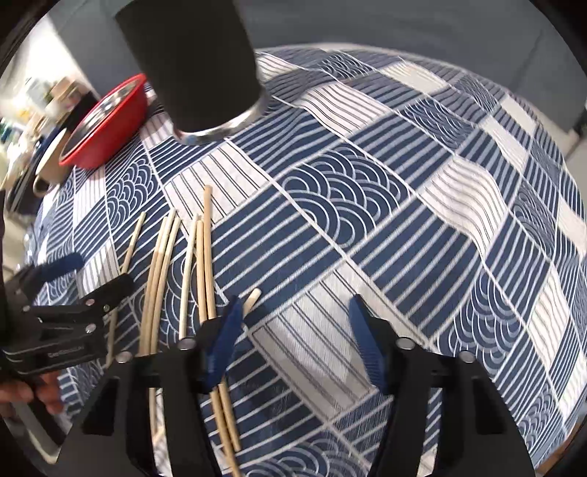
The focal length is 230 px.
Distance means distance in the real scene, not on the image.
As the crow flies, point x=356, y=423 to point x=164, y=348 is 5.3 inches.
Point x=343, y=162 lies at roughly 6.4 inches from the camera.
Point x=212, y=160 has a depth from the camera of 7.1 inches.
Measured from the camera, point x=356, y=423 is 3.9 inches away.
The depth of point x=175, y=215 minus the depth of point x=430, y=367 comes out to 4.2 inches.
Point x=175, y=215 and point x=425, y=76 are 13.8 inches apart.
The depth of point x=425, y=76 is 8.1 inches.
